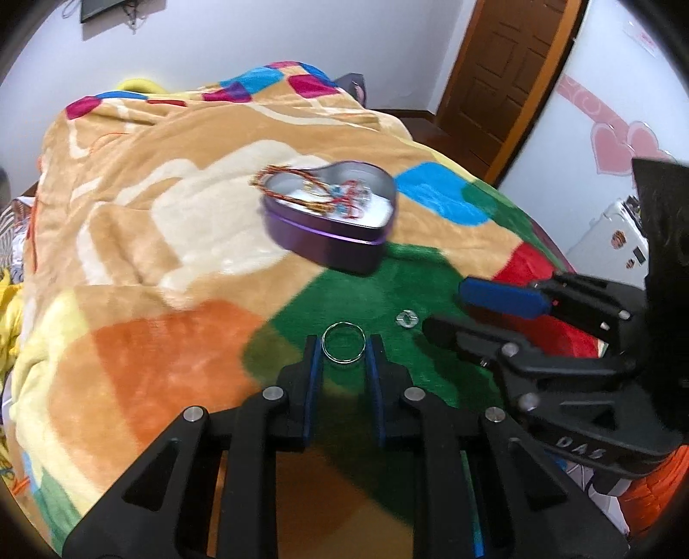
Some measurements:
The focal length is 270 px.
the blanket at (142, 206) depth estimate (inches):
7.0
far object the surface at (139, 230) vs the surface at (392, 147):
surface at (392, 147)
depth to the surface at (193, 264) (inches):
6.2
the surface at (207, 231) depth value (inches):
7.0
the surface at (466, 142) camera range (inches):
65.5
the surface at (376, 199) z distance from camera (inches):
7.3
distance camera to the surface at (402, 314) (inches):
6.2
